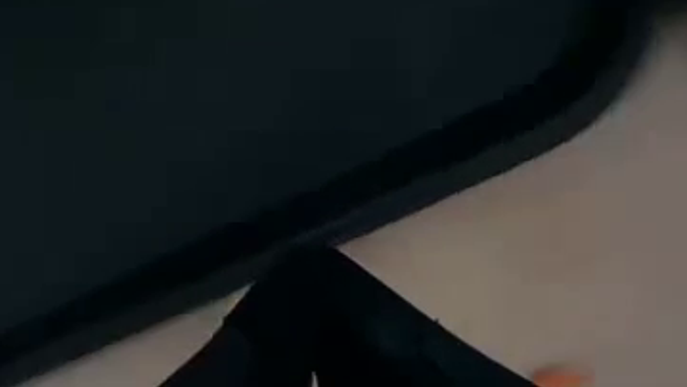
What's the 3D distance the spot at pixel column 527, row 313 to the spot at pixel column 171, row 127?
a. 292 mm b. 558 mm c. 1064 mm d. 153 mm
d.

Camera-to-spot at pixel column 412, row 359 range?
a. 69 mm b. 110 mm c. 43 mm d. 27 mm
a.

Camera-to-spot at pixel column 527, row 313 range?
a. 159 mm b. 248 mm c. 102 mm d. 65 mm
b.

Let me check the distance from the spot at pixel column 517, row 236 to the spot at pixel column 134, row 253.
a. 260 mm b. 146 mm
b.

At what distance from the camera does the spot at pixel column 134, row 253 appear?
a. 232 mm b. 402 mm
a.

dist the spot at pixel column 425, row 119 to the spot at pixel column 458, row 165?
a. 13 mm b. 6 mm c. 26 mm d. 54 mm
c.

